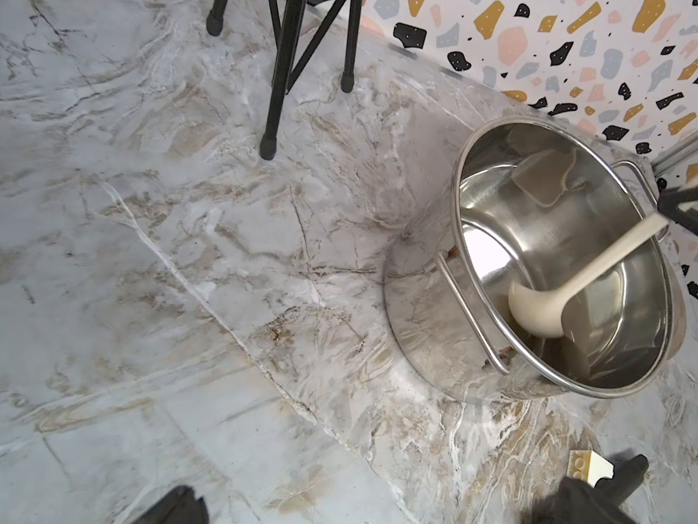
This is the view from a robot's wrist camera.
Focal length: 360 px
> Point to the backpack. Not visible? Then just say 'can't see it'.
can't see it
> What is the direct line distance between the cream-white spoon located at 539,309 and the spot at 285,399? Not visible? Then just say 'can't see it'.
I'd say 29.6cm.
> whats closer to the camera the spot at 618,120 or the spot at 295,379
The spot at 295,379 is the nearer one.
